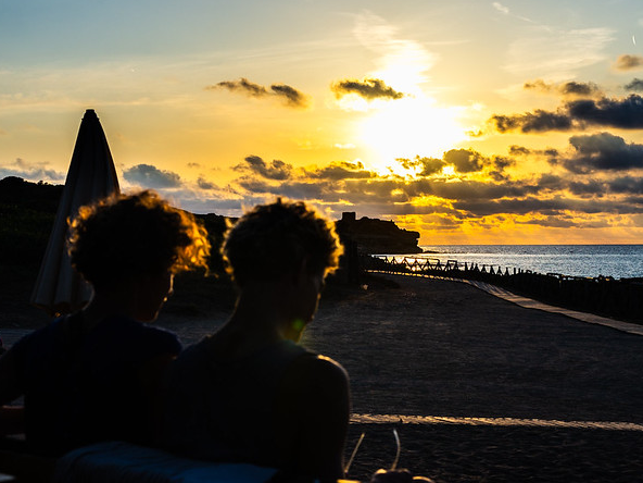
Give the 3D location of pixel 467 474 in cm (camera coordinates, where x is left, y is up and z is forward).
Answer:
(-100, -159, 574)

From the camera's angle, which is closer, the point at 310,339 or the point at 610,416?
the point at 610,416

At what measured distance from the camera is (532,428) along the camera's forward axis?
7566mm

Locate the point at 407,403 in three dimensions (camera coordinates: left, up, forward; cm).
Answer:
(-97, -180, 940)

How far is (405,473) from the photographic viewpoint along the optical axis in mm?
2089

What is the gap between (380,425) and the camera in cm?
757

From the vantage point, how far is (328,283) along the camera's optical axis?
3772 cm

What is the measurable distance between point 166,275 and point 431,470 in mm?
3800

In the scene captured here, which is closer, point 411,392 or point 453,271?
point 411,392

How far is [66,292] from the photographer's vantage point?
19.9 feet

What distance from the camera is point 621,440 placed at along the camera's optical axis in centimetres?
706

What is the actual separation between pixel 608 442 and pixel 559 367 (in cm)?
646

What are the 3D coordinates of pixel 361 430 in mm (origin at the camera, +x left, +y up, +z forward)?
(-349, -1655, 7398)

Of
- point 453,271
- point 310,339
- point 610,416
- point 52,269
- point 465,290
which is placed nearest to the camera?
point 52,269

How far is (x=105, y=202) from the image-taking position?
2.60 metres

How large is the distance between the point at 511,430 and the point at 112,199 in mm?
5669

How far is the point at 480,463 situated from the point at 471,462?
0.07 metres

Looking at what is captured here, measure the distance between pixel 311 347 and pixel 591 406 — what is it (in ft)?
21.9

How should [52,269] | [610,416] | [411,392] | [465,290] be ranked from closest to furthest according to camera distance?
1. [52,269]
2. [610,416]
3. [411,392]
4. [465,290]

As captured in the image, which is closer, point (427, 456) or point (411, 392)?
point (427, 456)

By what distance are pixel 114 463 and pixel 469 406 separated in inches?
300

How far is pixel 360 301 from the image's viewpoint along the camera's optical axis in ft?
103

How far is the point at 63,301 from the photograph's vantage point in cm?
603
